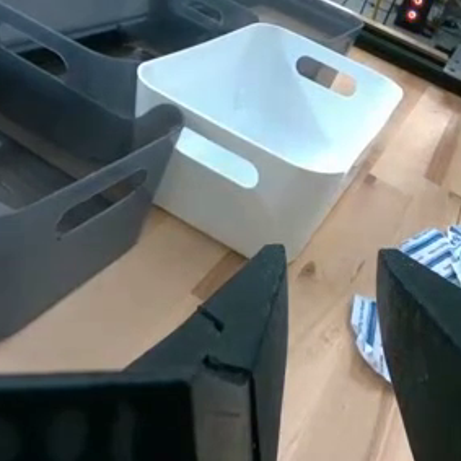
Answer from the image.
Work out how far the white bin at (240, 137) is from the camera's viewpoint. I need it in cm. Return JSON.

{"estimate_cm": 28.9}

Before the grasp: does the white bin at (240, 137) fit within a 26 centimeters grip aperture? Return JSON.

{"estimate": true}

